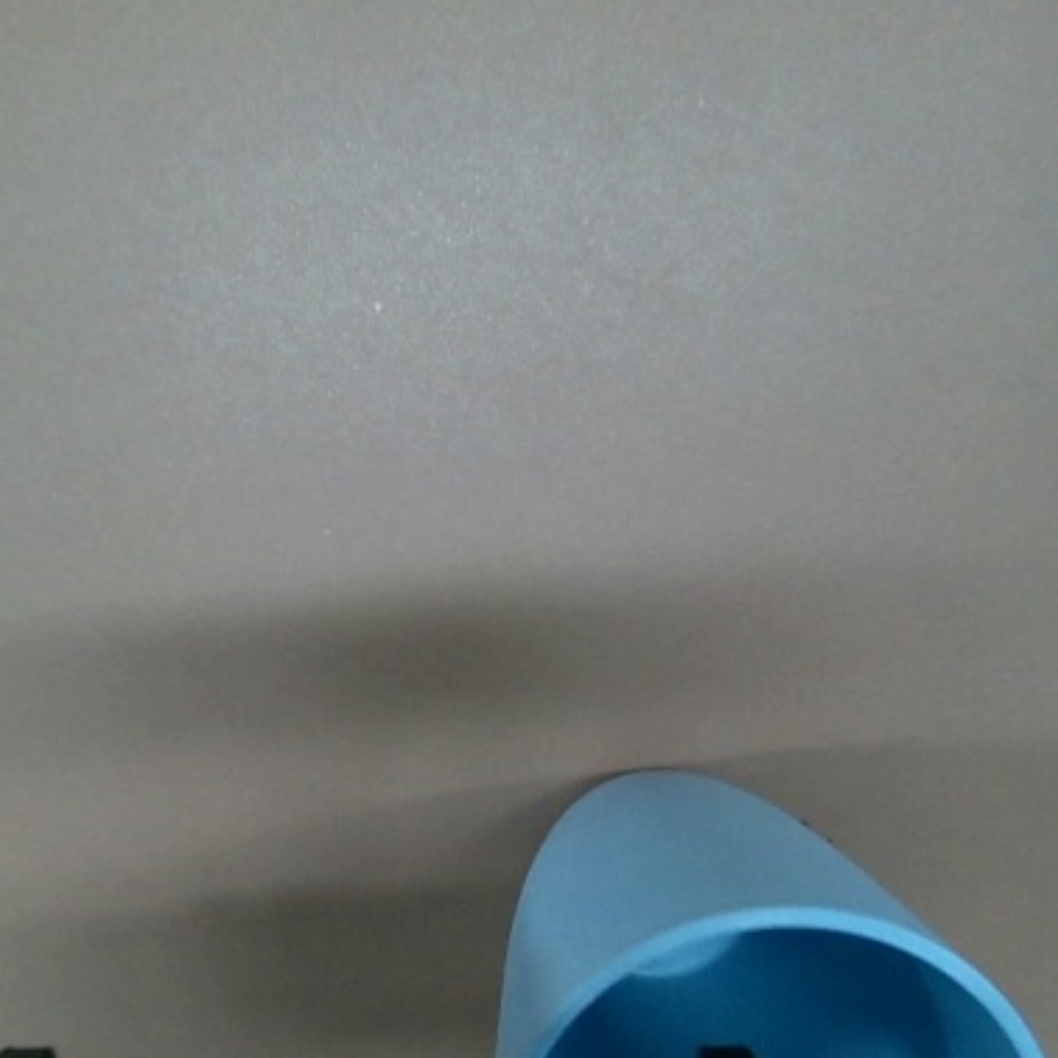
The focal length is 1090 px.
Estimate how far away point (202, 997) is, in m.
0.26
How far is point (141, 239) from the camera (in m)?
0.22
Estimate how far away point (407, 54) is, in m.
0.21
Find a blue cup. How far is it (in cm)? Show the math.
Pixel: (684, 922)
Endpoints: (499, 1046), (1037, 1046)
Size in the image = 1037 − 499 = 538 px
True size ≈ 7.5 cm
Distance = focal length × true size / size in the image = 1090 × 7.5 / 538 = 15.2 cm
